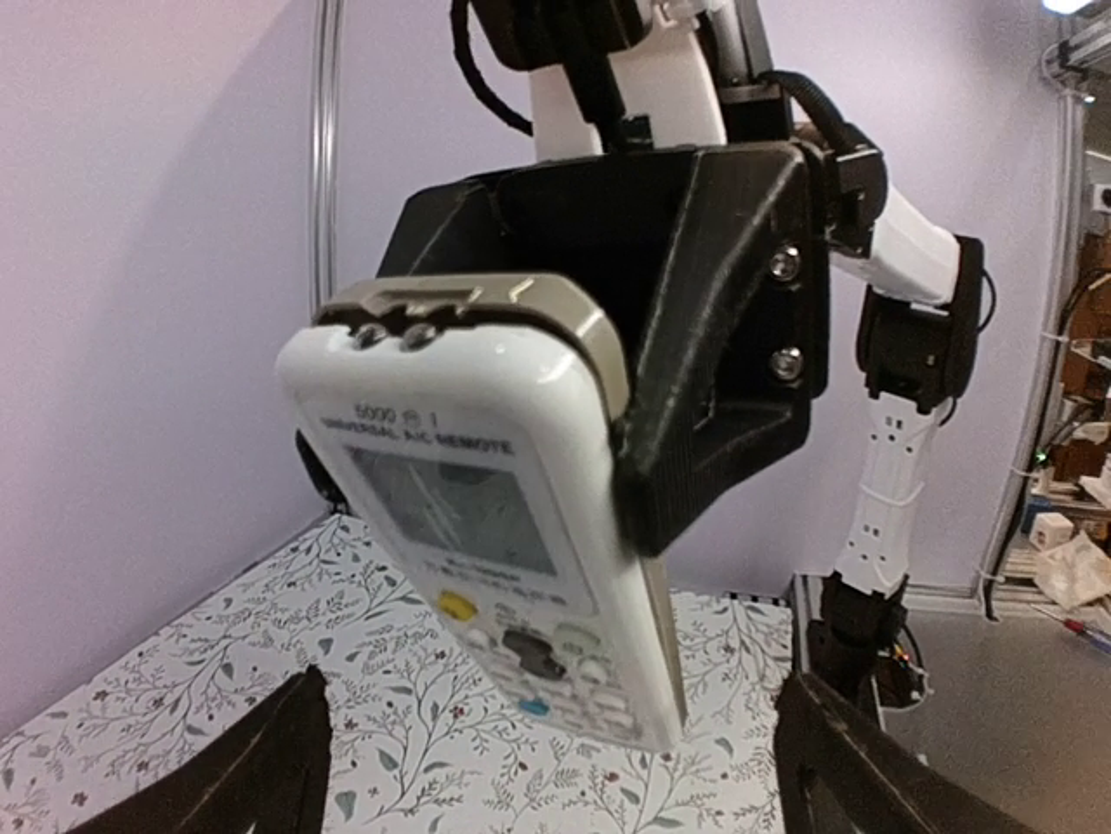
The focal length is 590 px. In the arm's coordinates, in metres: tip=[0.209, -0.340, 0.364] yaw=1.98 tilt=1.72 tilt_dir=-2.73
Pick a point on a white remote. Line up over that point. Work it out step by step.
White remote: at (460, 435)
Spot straight below the gripper: (553, 709)
Error right in the picture: about -0.013 m
Error up in the picture: about -0.011 m (measured in the arm's xy plane; from this camera angle, the point appears above the landing spot)
Picture right, in the arm's axes = (cos(yaw), sin(yaw)) = (cos(1.98), sin(1.98)) = (-0.398, 0.917)
Picture up, in the arm's axes = (-sin(yaw), cos(yaw)) = (-0.917, -0.398)
Move = error right * picture right + error up * picture up = -0.013 * (-0.398, 0.917) + (-0.011) * (-0.917, -0.398) = (0.015, -0.008) m
Goal = tip + move = (0.209, -0.340) + (0.015, -0.008) = (0.224, -0.348) m
Length of the move = sqrt(0.015^2 + (-0.008)^2) = 0.017 m
Lined up already (within 0.02 m)? 0.017 < 0.02, so yes
